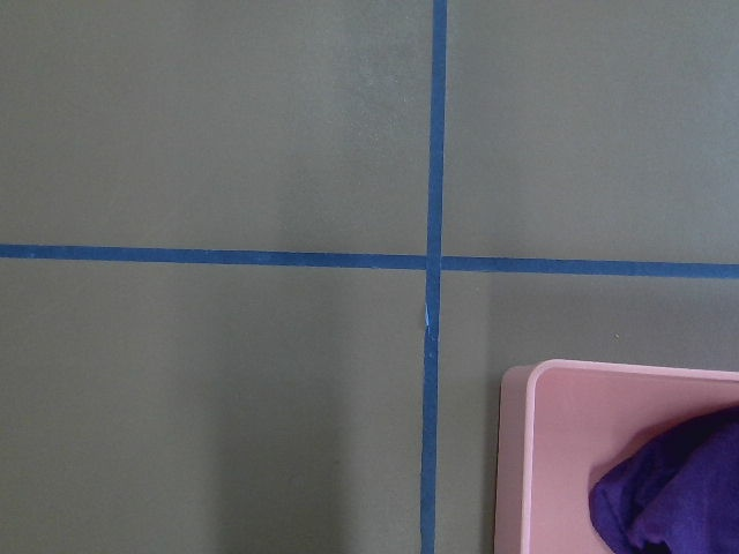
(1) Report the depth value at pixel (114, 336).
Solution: Pixel (114, 336) sits about 37.9 cm away.
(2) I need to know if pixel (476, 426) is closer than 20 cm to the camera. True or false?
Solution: False.
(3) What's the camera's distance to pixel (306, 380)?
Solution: Looks like 37.2 cm.
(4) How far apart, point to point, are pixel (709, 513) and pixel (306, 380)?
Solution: roughly 25.8 cm
